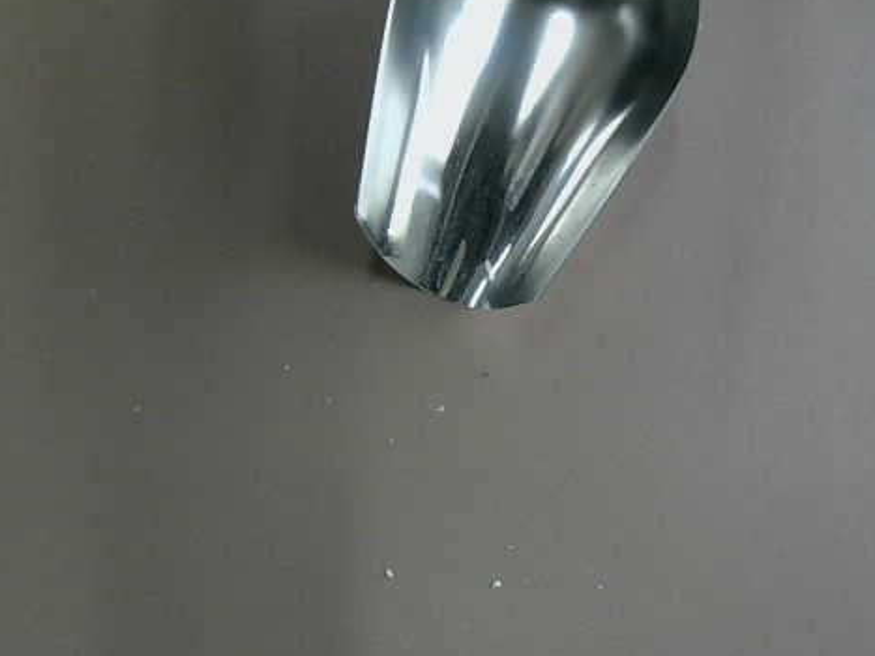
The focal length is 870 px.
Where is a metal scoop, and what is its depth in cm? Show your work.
Pixel: (529, 113)
Edge pixels: (372, 88), (647, 138)
Apparent size = √((647 − 372)² + (138 − 88)²) = 280 px
Physical size ≈ 9.0 cm
Distance from the camera = focal length × physical size ÷ apparent size = 870 × 9.0 ÷ 280 = 28.0 cm
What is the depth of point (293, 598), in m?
0.315
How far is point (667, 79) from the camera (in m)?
0.279
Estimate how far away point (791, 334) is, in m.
0.323
